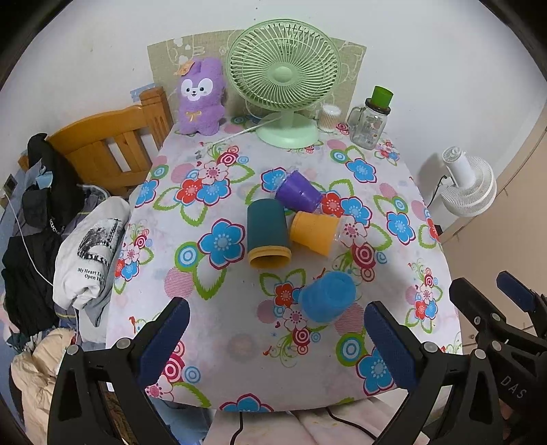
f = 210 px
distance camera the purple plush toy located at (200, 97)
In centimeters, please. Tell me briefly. The purple plush toy located at (200, 97) has a depth from the camera of 42.1 cm.
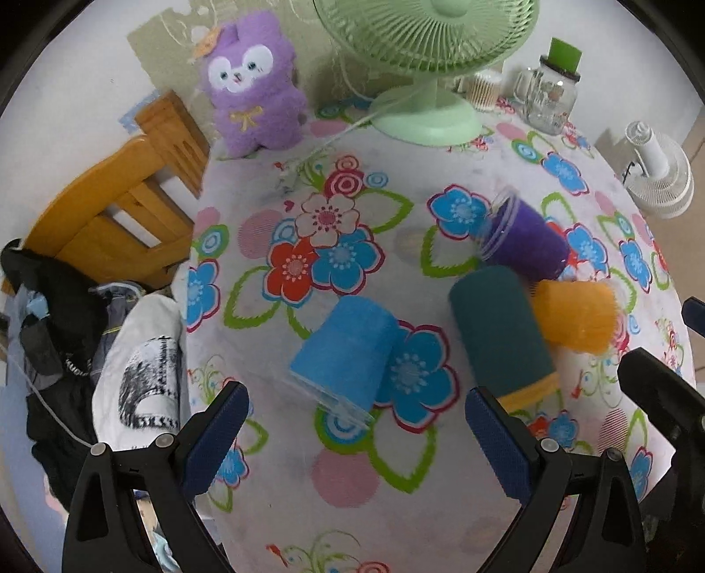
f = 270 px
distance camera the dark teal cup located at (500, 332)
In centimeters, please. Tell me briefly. The dark teal cup located at (500, 332) has a depth from the camera of 17.3 cm.
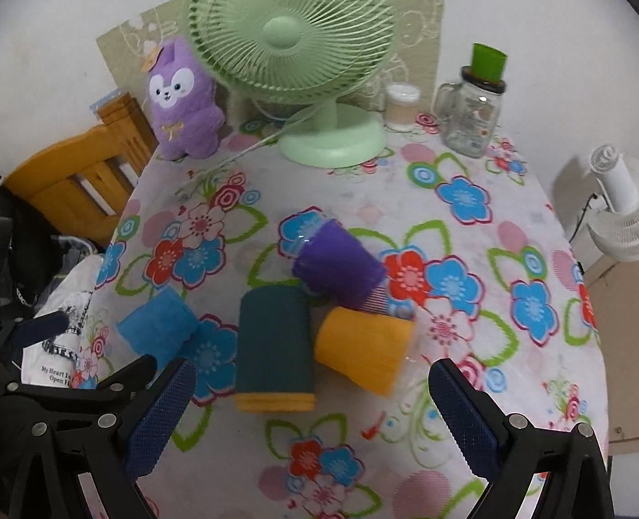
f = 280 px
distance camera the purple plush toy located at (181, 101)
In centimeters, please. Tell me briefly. The purple plush toy located at (181, 101) has a depth from the camera of 35.1 cm.
